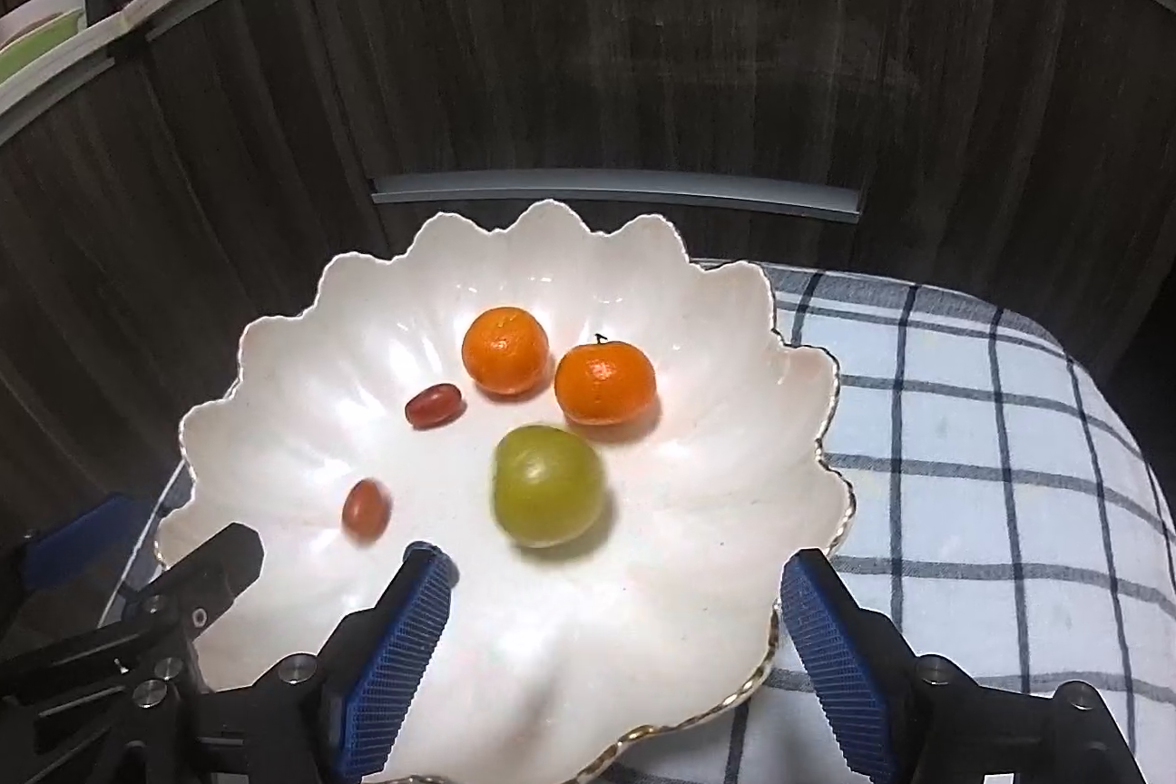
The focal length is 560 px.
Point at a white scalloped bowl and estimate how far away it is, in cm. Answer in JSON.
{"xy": [574, 652], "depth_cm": 19.8}
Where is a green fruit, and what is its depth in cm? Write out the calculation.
Pixel: (550, 493)
Edges: (548, 426), (548, 546)
Size in pixels = 546 - 426 = 120 px
Physical size ≈ 4.5 cm
Distance from the camera = focal length * physical size / size in pixels = 560 * 4.5 / 120 = 21.0 cm
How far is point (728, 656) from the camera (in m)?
0.15
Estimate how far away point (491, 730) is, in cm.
17.2
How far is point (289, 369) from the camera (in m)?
0.26
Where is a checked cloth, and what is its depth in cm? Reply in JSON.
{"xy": [1014, 538], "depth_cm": 20.9}
